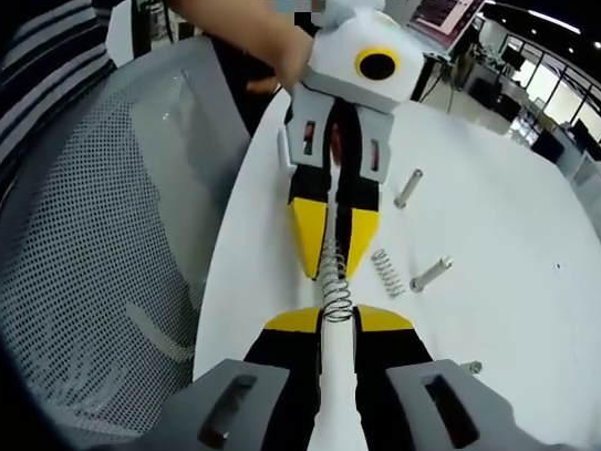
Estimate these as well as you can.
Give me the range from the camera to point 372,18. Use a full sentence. From where the picture was taken, point 372,18 is about 3.7 inches away.
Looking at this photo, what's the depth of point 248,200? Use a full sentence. The range from the camera to point 248,200 is 10.5 inches.
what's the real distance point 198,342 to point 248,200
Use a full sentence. distance from point 198,342 to point 248,200 is roughly 6.4 inches
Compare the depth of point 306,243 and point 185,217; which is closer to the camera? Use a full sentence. Between point 306,243 and point 185,217, the one more in the foreground is point 306,243.
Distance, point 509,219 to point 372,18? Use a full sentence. The vector from point 509,219 to point 372,18 has a length of 16.2 inches.
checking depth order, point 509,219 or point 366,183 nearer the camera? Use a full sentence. Weighing point 509,219 against point 366,183 for camera distance, the nearer is point 366,183.
